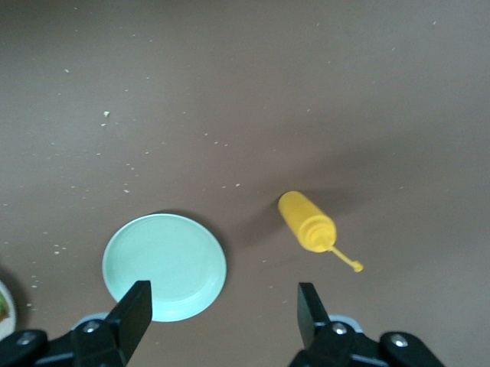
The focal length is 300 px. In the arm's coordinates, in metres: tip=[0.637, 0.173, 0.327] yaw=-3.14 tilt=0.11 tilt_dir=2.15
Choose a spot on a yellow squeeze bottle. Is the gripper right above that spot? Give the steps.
Yellow squeeze bottle: at (311, 227)
Going straight down, the gripper lands at: (225, 179)
Error right in the image ≈ 0.104 m
Error up in the image ≈ -0.035 m
Image right, in the arm's axes = (cos(yaw), sin(yaw)) = (cos(-3.14), sin(-3.14)) = (-1.000, -0.002)
Image up, in the arm's axes = (-sin(yaw), cos(yaw)) = (0.002, -1.000)
Move = error right × image right + error up × image up = 0.104 × (-1.000, -0.002) + (-0.035) × (0.002, -1.000) = (-0.104, 0.035) m
New position = tip + move = (0.637, 0.173) + (-0.104, 0.035) = (0.533, 0.208) m
Length of the move = √((-0.104)² + 0.035²) = 0.110 m
Lined up (within 0.02 m)? 0.110 ≥ 0.02, so no
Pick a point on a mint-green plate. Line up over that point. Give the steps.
Mint-green plate: at (167, 250)
Going straight down, the gripper lands at: (225, 179)
Error right in the image ≈ -0.102 m
Error up in the image ≈ -0.120 m
Image right, in the arm's axes = (cos(yaw), sin(yaw)) = (cos(-3.14), sin(-3.14)) = (-1.000, -0.002)
Image up, in the arm's axes = (-sin(yaw), cos(yaw)) = (0.002, -1.000)
Move = error right × image right + error up × image up = -0.102 × (-1.000, -0.002) + (-0.120) × (0.002, -1.000) = (0.102, 0.120) m
New position = tip + move = (0.637, 0.173) + (0.102, 0.120) = (0.739, 0.293) m
Length of the move = √(0.102² + 0.120²) = 0.157 m
Lined up before moving (within 0.02 m)? 0.157 ≥ 0.02, so no
